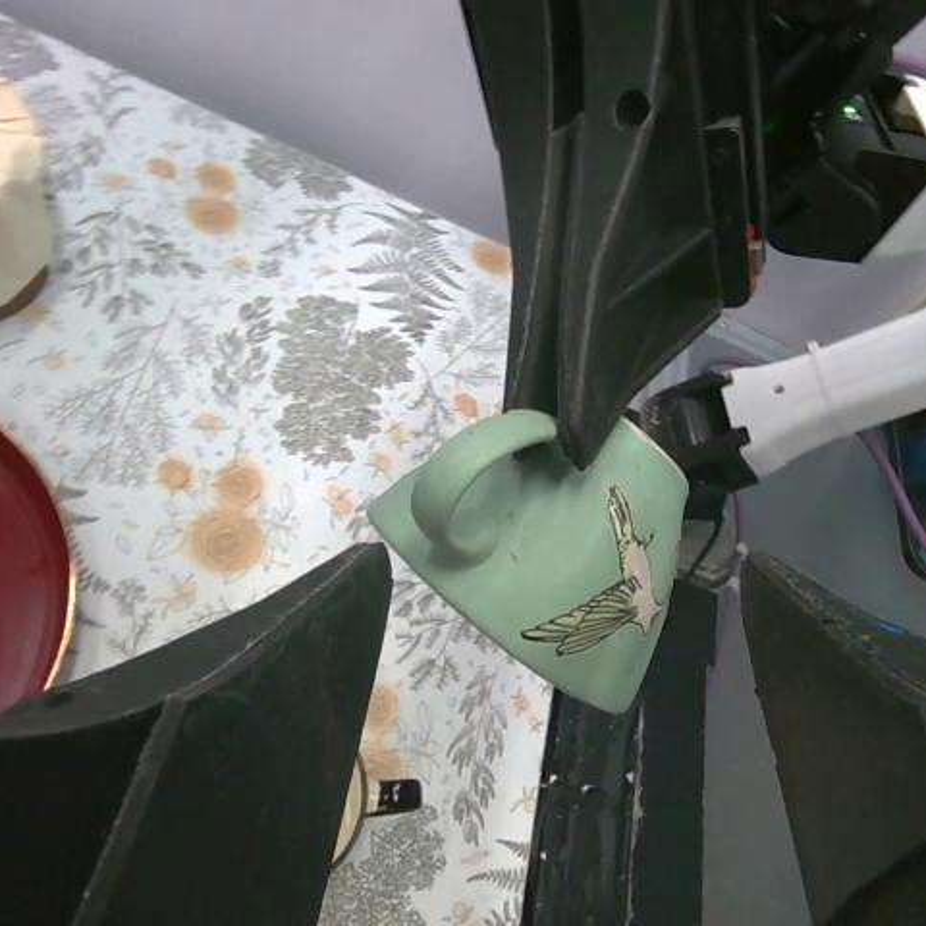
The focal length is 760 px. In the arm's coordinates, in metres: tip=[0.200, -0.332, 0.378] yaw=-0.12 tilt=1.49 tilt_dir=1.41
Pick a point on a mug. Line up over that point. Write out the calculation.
Mug: at (552, 554)
Spot straight below the gripper: (523, 600)
Error right in the image ≈ 0.005 m
Error up in the image ≈ 0.011 m
Image right, in the arm's axes = (cos(yaw), sin(yaw)) = (cos(-0.12), sin(-0.12)) = (0.993, -0.120)
Image up, in the arm's axes = (-sin(yaw), cos(yaw)) = (0.120, 0.993)
Move = error right × image right + error up × image up = 0.005 × (0.993, -0.120) + 0.011 × (0.120, 0.993) = (0.006, 0.010) m
Target = tip + move = (0.200, -0.332) + (0.006, 0.010) = (0.206, -0.322) m
Distance to move = √(0.006² + 0.010²) = 0.012 m
Lined up before the move (within 0.02 m)? 0.012 < 0.02, so yes
